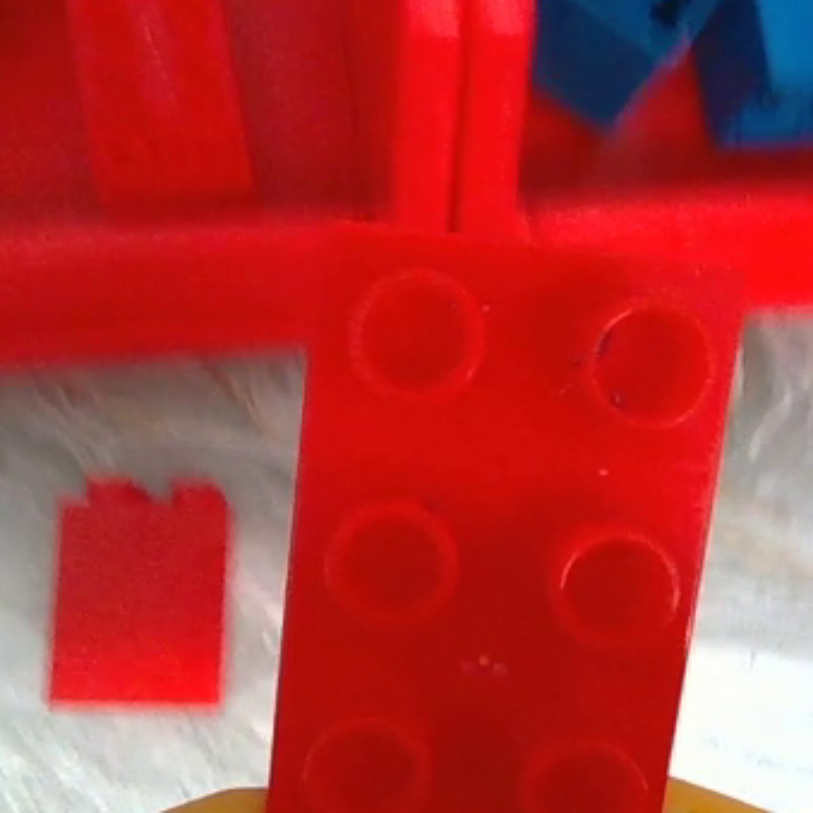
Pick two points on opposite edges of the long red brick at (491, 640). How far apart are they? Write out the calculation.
Physical span ≈ 3.1 cm
Opposite edges: (286, 614), (683, 665)
Apparent span = sqrt((683 - 286)^2 + (665 - 614)^2) = 400 px
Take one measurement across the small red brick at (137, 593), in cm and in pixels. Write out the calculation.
Physical span ≈ 3.2 cm
Opposite edges: (52, 589), (227, 598)
Apparent span = sqrt((227 - 52)^2 + (598 - 589)^2) = 175 px
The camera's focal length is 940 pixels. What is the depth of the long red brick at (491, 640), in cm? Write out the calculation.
Distance from the camera = focal length * physical span / apparent span = 940 * 3.1 / 400 = 7.3 cm
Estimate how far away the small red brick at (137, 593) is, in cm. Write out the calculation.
Distance from the camera = focal length * physical span / apparent span = 940 * 3.2 / 175 = 17.2 cm
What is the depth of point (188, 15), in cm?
18.9
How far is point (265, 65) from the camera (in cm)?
21.5
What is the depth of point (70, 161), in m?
0.21
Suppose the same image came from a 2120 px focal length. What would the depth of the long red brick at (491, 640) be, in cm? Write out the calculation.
Distance from the camera = focal length * physical span / apparent span = 2120 * 3.1 / 400 = 16.4 cm
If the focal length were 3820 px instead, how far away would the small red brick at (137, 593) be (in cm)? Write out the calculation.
Distance from the camera = focal length * physical span / apparent span = 3820 * 3.2 / 175 = 69.9 cm
